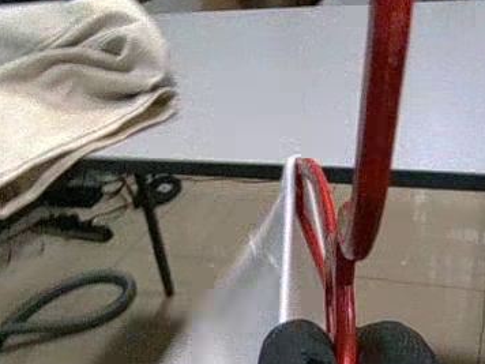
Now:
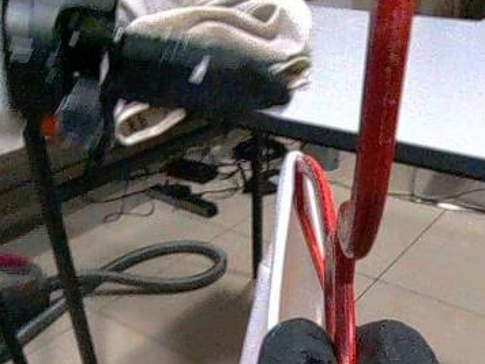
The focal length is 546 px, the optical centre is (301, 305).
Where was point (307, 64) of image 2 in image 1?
[173, 93]
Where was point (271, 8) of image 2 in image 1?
[122, 39]
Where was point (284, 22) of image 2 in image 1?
[137, 50]
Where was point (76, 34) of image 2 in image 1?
moved
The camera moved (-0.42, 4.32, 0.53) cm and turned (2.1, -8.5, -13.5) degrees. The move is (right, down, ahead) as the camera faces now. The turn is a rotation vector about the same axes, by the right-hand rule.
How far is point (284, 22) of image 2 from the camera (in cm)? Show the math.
Same point in image 1: (137, 50)
Lens distortion: small
Without the rotation = (137, 50) rotated by (-2.1, 8.5, 13.5) degrees = (282, 59)
Shift in y = 59 − 22 = 37 px
Pixels from centre = 59 − 305 = -246 px
Depth = (focal length × move down − pixels from centre × move ahead) ÷ shift = (546 × 4.32 − (-246) × 0.53) ÷ 37 = (2358.72 − (-130.38)) ÷ 37 = 2489.1 ÷ 37 = 67.3 cm
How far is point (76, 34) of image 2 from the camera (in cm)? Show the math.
Same point in image 1: it moved, so can't triangulate
Depth ≈ 23.6 cm
